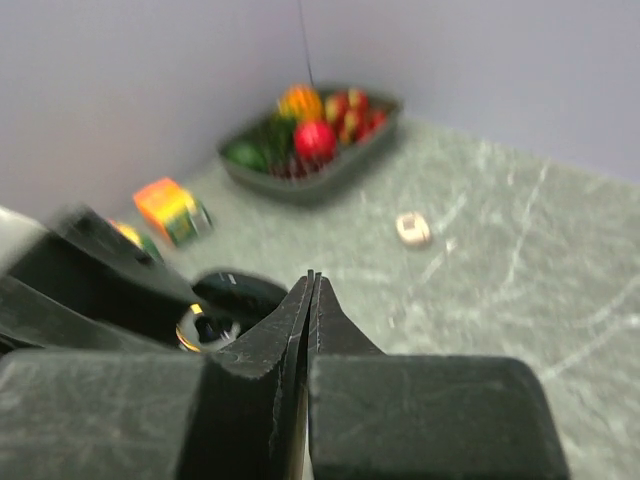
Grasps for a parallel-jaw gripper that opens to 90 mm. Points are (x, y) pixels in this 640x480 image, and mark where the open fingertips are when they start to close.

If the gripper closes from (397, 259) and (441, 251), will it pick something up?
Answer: No

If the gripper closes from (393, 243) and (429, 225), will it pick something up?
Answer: Yes

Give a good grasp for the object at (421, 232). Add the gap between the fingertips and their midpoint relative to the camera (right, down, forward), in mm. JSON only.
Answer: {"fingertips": [[391, 239], [431, 229]], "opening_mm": 63, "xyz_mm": [128, -5, 594]}

